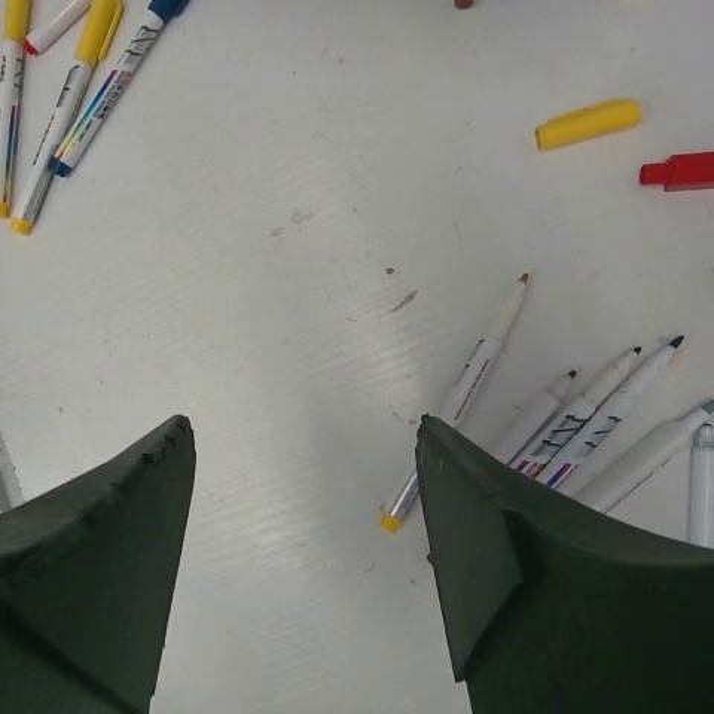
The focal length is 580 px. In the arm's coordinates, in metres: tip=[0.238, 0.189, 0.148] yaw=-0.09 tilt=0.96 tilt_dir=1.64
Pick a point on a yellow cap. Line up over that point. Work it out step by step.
Yellow cap: pixel (615, 115)
Spot straight below the gripper: (369, 414)
Error right in the picture ≈ 0.110 m
Error up in the picture ≈ 0.131 m
Picture right, in the arm's axes = (cos(yaw), sin(yaw)) = (cos(-0.09), sin(-0.09)) = (0.996, -0.090)
Picture up, in the arm's axes = (-sin(yaw), cos(yaw)) = (0.090, 0.996)
Move = error right * picture right + error up * picture up = 0.110 * (0.996, -0.090) + 0.131 * (0.090, 0.996) = (0.121, 0.121) m
New position = tip + move = (0.238, 0.189) + (0.121, 0.121) = (0.359, 0.310) m
Length of the move = sqrt(0.121^2 + 0.121^2) = 0.171 m
Lined up before moving (within 0.02 m)? 0.171 >= 0.02, so no
